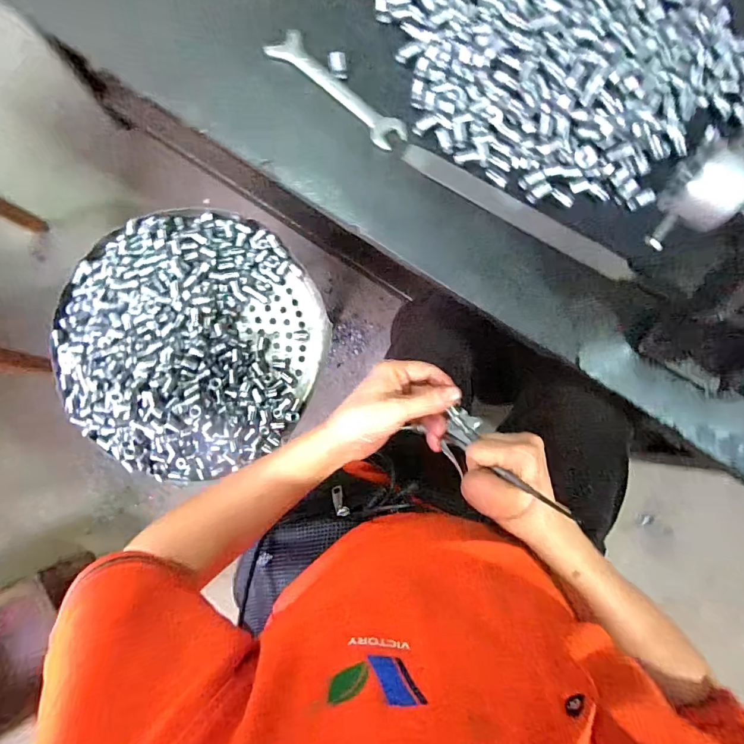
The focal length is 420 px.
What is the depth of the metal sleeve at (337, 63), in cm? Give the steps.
Opposite edges: (336, 50), (340, 79)
Real size parallel to the image plane ≈ 3.0 cm
Size in pixels = √((340 - 336)² + (79 - 50)²) = 29 px
Distance from the camera = focal length · real size / size in pixels = 420 · 3.0 / 29 = 43.4 cm
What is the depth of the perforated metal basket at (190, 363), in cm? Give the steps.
Opposite edges: (50, 342), (330, 342)
Real size parallel to the image plane ≈ 40.0 cm
Size in pixels = 330 - 50 = 280 px
Distance from the camera = focal length · real size / size in pixels = 420 · 40.0 / 280 = 60.0 cm
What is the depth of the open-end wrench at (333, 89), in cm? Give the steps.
Opposite edges: (281, 41), (405, 142)
Real size parallel to the image plane ≈ 16.9 cm
Size in pixels = √((405 - 281)² + (142 - 41)²) = 160 px
Distance from the camera = focal length · real size / size in pixels = 420 · 16.9 / 160 = 44.4 cm
